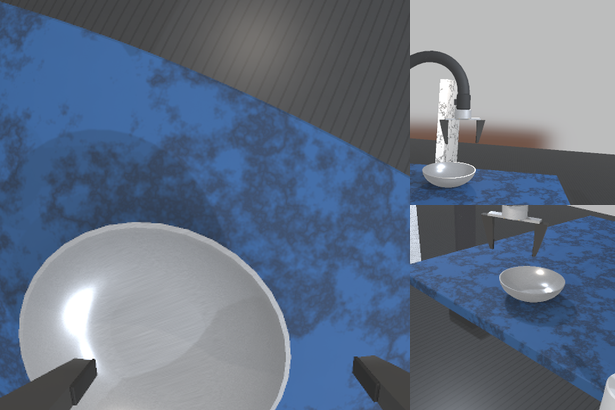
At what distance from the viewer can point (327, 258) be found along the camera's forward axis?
0.256 metres

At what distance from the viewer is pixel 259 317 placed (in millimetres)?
234

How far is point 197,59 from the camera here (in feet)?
3.480

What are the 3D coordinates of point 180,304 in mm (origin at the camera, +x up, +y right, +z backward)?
(-69, -17, -257)

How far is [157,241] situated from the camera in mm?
233

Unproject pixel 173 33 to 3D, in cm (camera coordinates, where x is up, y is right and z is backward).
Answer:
(51.2, -9.9, -105.6)

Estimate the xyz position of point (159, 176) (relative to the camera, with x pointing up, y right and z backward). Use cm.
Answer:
(2.0, -3.1, -25.4)

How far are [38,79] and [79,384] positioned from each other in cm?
21.9

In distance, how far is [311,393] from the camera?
0.265m

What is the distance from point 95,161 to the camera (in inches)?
10.01

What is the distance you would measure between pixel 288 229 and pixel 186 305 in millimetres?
88

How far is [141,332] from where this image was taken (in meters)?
0.260

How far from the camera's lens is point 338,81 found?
1.053 metres

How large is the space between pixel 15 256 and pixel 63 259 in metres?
0.070

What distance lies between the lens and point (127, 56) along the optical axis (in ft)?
0.813
